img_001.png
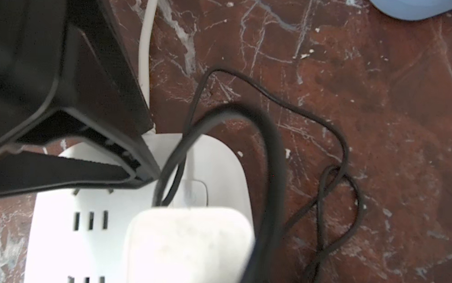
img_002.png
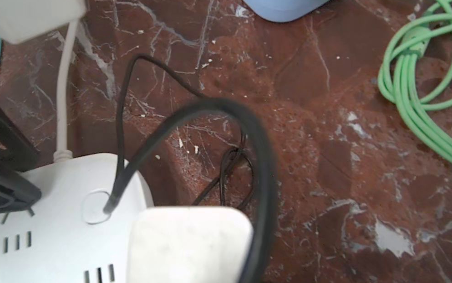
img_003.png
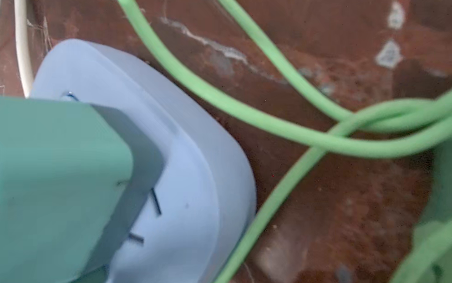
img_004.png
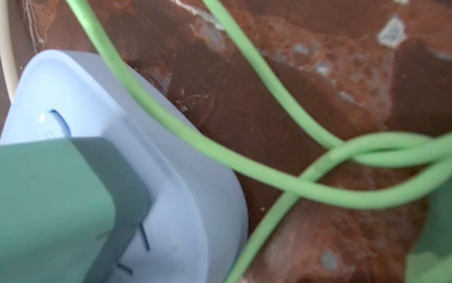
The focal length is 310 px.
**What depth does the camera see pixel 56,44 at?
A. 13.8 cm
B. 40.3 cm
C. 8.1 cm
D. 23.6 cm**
A. 13.8 cm

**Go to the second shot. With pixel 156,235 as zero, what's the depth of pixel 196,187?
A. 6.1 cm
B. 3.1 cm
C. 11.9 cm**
C. 11.9 cm

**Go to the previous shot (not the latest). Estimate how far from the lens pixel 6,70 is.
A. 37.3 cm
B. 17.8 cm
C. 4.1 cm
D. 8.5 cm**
B. 17.8 cm

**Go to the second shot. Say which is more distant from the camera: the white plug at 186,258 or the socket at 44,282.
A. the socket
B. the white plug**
A. the socket

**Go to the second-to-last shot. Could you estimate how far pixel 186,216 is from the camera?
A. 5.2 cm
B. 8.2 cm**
B. 8.2 cm

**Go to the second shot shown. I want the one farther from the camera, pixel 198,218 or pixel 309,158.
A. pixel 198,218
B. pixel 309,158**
B. pixel 309,158

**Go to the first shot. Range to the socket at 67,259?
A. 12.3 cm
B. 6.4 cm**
A. 12.3 cm

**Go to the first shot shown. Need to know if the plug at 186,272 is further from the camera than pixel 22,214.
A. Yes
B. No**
B. No

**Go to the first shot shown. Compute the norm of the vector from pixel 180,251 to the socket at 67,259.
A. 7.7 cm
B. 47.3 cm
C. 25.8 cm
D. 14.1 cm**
A. 7.7 cm

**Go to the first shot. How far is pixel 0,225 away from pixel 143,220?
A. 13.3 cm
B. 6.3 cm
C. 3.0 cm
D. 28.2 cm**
A. 13.3 cm

